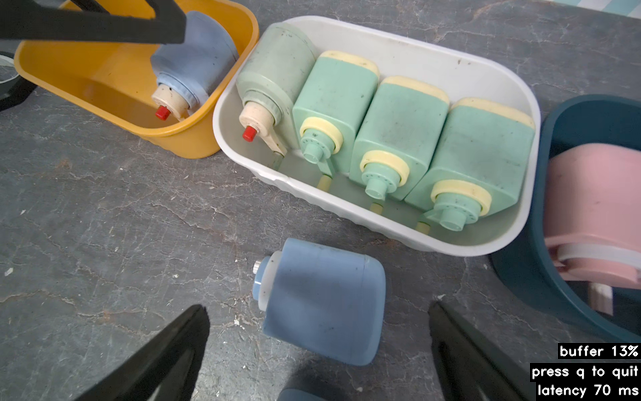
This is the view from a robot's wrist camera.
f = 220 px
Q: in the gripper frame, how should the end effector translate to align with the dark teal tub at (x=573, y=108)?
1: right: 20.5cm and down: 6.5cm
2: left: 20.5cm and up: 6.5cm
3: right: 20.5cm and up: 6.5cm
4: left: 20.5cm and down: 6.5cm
3: right: 20.5cm and up: 6.5cm
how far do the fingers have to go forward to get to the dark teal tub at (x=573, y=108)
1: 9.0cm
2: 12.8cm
2: 12.8cm
